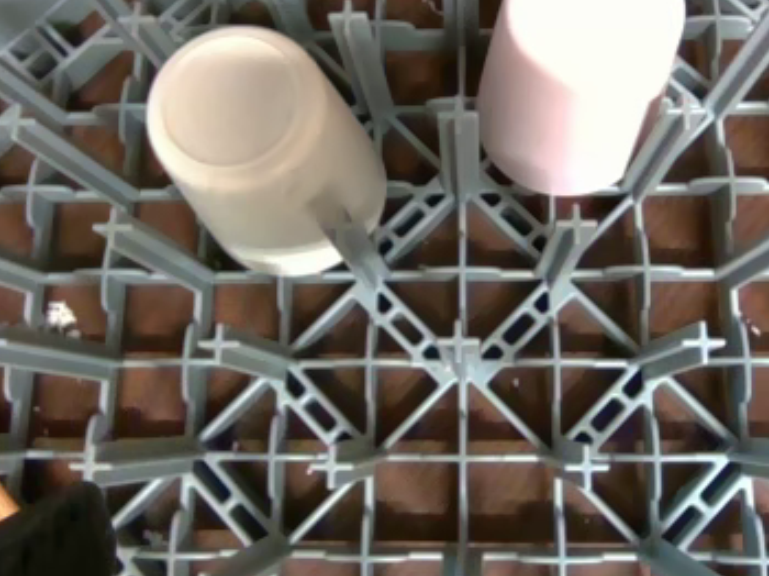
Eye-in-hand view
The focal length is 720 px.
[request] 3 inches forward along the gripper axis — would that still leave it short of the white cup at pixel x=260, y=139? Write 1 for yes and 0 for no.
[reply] 1
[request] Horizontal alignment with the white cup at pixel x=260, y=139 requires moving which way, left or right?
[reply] left
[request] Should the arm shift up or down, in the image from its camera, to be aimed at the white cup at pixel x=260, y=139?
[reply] up
